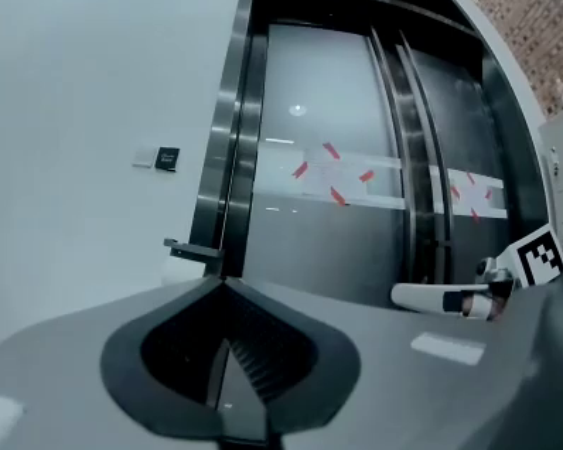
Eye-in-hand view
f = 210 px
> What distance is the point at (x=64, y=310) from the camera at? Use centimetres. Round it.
approx. 57 centimetres
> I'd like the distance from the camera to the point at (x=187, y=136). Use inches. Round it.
approx. 27 inches
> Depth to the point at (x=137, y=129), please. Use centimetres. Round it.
approx. 66 centimetres
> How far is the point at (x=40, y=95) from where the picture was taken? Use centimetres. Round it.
approx. 56 centimetres
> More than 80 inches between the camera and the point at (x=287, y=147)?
nope
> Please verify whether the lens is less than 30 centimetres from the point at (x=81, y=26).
nope
